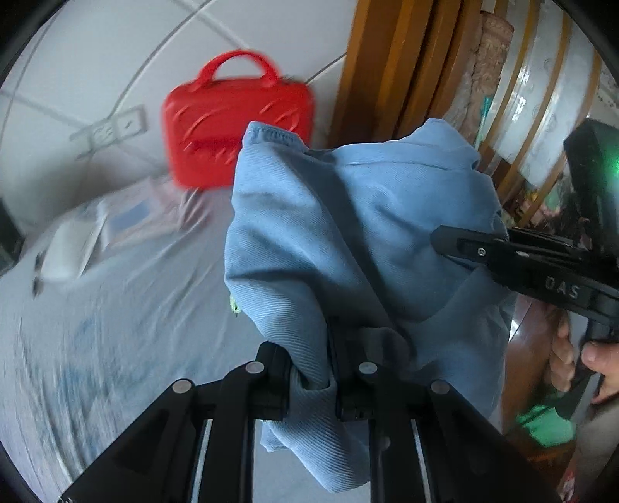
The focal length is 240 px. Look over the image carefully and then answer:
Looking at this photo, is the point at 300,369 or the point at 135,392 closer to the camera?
the point at 300,369

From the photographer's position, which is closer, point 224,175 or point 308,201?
point 308,201

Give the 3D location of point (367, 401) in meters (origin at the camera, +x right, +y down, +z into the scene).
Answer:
(0.021, 0.047, 0.067)

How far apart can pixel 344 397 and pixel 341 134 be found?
87.5 cm

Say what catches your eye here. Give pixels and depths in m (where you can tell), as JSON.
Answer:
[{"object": "blue garment", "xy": [348, 232]}, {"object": "bed", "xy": [135, 290], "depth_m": 0.315}, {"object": "red bag", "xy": [240, 116], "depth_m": 0.407}]

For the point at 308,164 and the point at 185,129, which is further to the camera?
the point at 185,129

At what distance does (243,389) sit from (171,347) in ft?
0.93

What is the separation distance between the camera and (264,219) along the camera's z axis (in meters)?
0.13

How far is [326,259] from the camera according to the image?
0.12 metres

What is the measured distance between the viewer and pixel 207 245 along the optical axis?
39.7cm

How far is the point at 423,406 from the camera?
0.06m

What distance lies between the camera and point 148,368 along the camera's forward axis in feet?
0.83

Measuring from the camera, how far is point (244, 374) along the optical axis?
7.3cm

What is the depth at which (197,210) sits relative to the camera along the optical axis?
44.4 cm

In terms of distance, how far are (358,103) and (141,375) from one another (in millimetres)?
934

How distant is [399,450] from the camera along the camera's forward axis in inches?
1.64

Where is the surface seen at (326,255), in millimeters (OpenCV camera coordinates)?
(11, -2, 116)

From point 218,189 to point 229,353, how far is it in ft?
1.18
